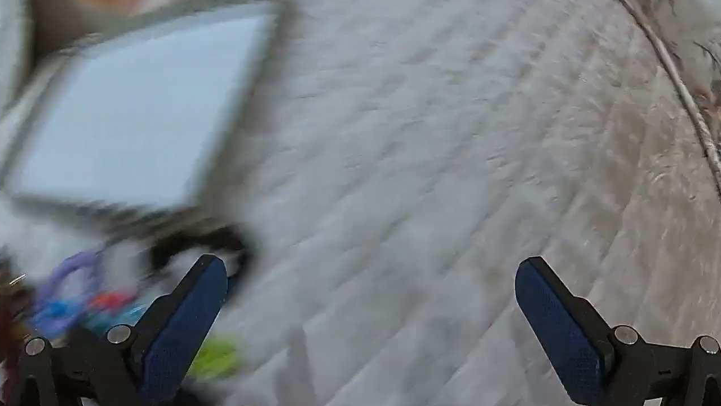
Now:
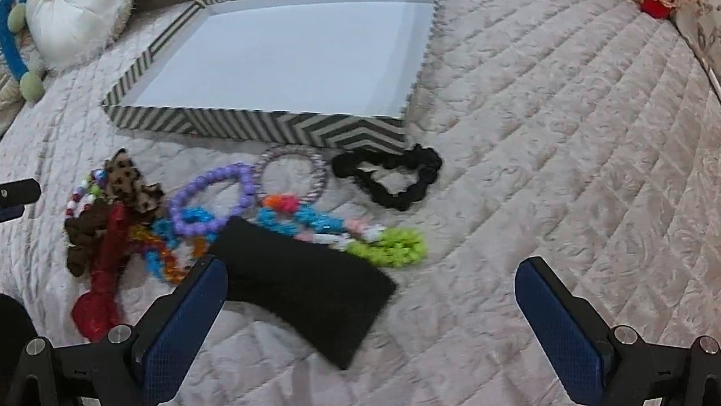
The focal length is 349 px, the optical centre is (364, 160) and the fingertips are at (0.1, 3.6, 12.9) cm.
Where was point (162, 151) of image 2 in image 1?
[38, 234]
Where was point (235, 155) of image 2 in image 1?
[84, 240]
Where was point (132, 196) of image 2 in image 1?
[6, 296]
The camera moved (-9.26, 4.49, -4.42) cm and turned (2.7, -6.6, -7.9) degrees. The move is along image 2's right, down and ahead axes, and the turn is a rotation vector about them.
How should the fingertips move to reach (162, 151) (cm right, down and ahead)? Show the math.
In image 1: (38, 234)
Lens distortion: too large to triangulate
Depth by eye ≈ 28.6 cm
Right of the camera ≈ -18.8 cm
Down from the camera ≈ -0.9 cm
Offset = (right, down, depth) - fingertips = (-18.8, -0.9, 28.6) - (0.1, 3.6, 12.9) = (-18.9, -4.5, 15.7) cm
Would the fingertips close on that exact spot? no
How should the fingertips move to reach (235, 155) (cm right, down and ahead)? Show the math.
In image 1: (84, 240)
Lens distortion: too large to triangulate
Depth by eye ≈ 26.6 cm
Right of the camera ≈ -10.3 cm
Down from the camera ≈ -0.4 cm
Offset = (right, down, depth) - fingertips = (-10.3, -0.4, 26.6) - (0.1, 3.6, 12.9) = (-10.4, -4.0, 13.7) cm
Would the fingertips close on that exact spot? no
